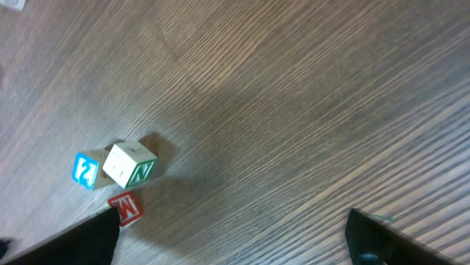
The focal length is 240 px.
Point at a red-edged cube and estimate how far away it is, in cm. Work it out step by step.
Position in the image: (123, 202)
Endpoints: (117, 195), (133, 222)
Size in the image = √((133 − 117)² + (222 − 195)²) = 31 px
Actual size ≈ 3.2 cm
Distance = focal length × actual size / size in the image = 240 × 3.2 / 31 = 24.8 cm
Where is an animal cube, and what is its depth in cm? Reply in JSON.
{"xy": [131, 161], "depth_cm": 20.6}
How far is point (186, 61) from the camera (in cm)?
21.5
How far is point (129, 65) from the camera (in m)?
0.237
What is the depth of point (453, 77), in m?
0.151
